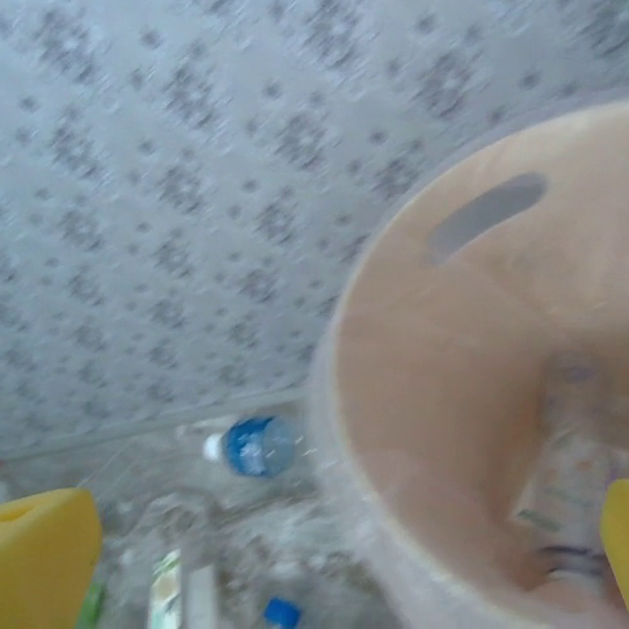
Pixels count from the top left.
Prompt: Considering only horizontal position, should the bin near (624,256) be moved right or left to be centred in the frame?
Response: left

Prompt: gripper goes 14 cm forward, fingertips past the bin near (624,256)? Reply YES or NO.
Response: NO

